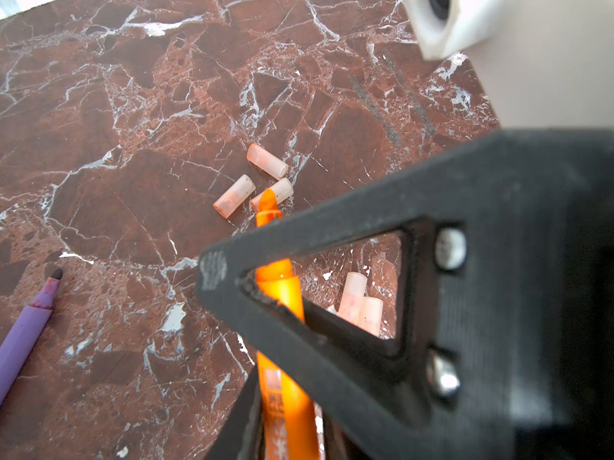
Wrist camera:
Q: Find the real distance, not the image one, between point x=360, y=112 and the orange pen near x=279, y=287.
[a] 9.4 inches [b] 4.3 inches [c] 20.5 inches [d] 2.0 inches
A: [a]
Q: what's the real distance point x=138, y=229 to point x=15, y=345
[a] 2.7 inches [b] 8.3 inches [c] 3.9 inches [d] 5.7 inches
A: [c]
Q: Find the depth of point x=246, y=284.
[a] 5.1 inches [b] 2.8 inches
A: [b]
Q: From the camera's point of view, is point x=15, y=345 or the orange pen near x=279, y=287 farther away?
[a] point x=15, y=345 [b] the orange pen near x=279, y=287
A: [a]
